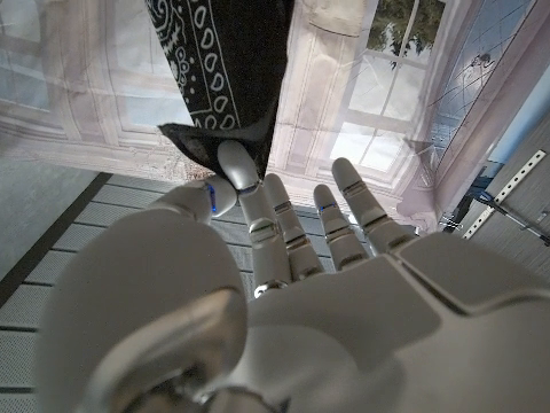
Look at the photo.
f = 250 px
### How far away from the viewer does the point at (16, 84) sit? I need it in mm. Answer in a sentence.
The distance between the camera and the point at (16, 84) comes out to 635 mm.

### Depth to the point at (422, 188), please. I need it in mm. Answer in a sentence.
The depth at the point at (422, 188) is 755 mm.

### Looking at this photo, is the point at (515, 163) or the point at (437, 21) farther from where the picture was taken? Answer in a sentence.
Ranking the point at (515, 163) and the point at (437, 21) by depth, the farther comes out as the point at (515, 163).

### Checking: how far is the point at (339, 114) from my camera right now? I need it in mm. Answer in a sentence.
Relative to the camera, the point at (339, 114) sits at a depth of 629 mm.

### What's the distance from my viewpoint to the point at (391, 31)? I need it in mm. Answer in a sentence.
Looking through the camera, the point at (391, 31) is about 559 mm away.

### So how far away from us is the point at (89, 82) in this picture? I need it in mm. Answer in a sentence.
The point at (89, 82) lies at roughly 605 mm from the camera.

